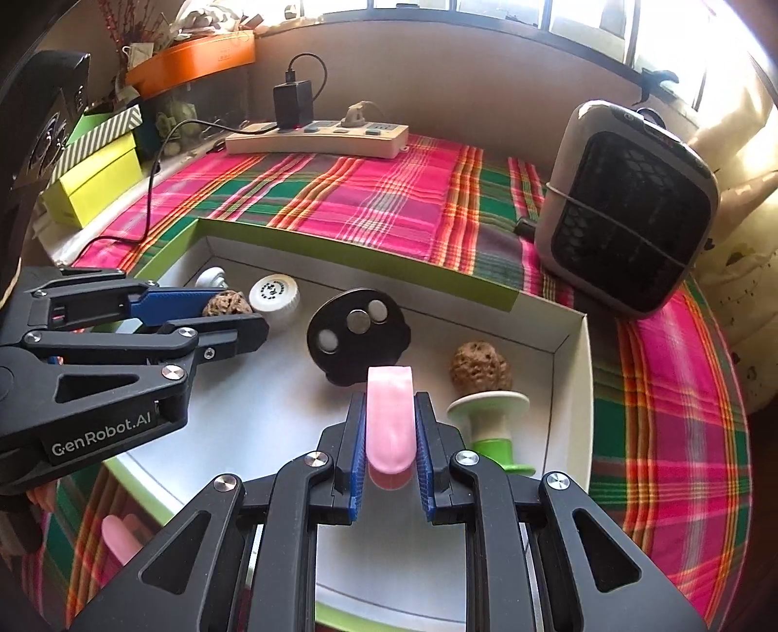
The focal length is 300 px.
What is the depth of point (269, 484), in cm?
7.0
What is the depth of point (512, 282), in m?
0.19
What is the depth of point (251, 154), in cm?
33.1
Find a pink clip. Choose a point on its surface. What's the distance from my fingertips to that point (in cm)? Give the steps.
Where the fingertips would meet: at (389, 408), depth: about 12.9 cm
Pink clip: at (390, 429), depth: about 10.0 cm
Forward = object depth - fingertip depth = 10.0 - 12.9 = -2.9 cm
Right of the fingertips: about 0.0 cm
Down from the fingertips: about -0.1 cm
Distance = sqrt(forward^2 + right^2 + down^2) = sqrt((-2.9)^2 + 0.0^2 + (-0.1)^2) = 2.9 cm
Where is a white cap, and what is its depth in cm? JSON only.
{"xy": [274, 295], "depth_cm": 14.4}
